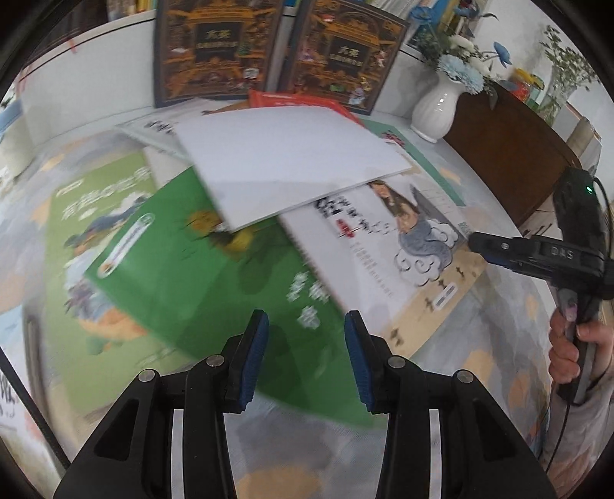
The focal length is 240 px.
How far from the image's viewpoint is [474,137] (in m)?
0.421

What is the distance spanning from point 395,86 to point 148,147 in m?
0.517

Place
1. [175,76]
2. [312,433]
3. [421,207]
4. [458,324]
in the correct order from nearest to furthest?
[312,433] < [458,324] < [421,207] < [175,76]

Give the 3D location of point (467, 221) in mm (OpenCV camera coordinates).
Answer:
(216, -46, 256)

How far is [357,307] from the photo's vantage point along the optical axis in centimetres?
14.3

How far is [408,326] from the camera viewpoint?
0.142 m

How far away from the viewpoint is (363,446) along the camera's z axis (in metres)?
0.109

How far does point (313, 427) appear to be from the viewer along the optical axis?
113 millimetres

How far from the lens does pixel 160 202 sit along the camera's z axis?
0.151m

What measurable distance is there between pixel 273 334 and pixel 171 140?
0.722 ft

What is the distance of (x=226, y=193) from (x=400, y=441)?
0.163m

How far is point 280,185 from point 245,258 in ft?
0.214

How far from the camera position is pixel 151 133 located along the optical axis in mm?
203

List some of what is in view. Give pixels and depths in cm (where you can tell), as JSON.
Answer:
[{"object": "dark cabinet", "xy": [510, 153]}, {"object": "white vase", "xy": [438, 107], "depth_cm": 37.1}, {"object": "red book", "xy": [299, 102]}, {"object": "blank white book", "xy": [291, 161], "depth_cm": 19.4}, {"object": "dark green book", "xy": [215, 276], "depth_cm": 13.5}]

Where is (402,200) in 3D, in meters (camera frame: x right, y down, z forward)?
(0.098, -0.056, 0.218)

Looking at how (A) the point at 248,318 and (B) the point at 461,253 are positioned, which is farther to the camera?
(B) the point at 461,253

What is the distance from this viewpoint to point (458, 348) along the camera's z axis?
0.162 meters

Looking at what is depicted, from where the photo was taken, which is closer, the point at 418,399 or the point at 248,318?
the point at 418,399
